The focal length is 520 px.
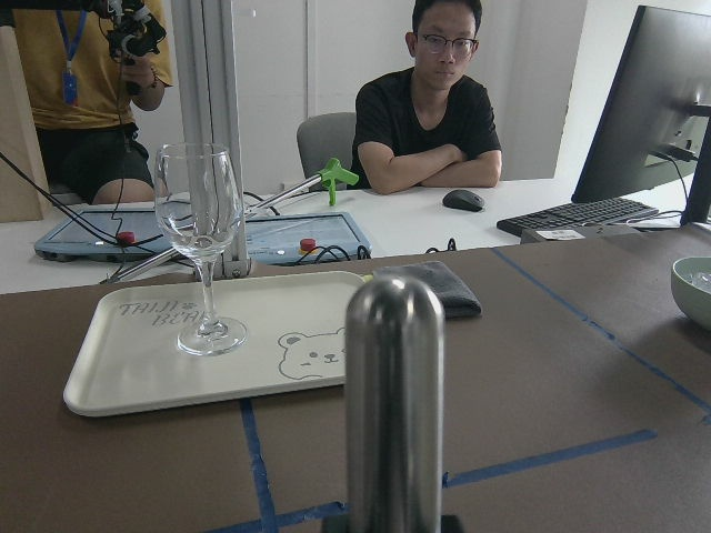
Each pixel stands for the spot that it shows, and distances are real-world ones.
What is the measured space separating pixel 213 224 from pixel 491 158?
1195 mm

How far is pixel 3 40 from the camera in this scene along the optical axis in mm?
1023

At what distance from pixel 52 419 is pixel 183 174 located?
229 millimetres

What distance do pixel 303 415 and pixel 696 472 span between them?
307 mm

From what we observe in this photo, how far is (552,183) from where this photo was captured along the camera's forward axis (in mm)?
1566

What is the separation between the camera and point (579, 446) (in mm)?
412

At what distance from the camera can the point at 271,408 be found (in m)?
0.444

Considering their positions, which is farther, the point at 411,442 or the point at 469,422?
the point at 469,422

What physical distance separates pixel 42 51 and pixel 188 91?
121.8 centimetres

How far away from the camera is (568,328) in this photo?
0.581 metres

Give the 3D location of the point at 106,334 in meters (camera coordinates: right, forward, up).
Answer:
(-0.260, 0.536, -0.068)

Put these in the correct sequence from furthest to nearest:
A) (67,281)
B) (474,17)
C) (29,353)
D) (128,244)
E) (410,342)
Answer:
(474,17) → (128,244) → (67,281) → (29,353) → (410,342)

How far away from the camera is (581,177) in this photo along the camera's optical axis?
2.898 ft

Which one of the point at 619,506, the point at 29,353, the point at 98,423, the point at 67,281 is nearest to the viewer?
the point at 619,506

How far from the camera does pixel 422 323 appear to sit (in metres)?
0.106

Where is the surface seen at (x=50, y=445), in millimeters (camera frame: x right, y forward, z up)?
(-234, 395, -135)

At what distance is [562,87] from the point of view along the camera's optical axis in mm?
2190

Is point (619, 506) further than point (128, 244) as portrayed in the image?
No

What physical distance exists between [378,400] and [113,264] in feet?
3.126

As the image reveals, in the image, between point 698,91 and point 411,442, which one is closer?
point 411,442

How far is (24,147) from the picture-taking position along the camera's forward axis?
3.620 ft

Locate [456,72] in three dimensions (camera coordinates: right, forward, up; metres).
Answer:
(0.273, 1.412, 0.538)

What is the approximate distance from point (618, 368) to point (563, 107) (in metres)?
1.966
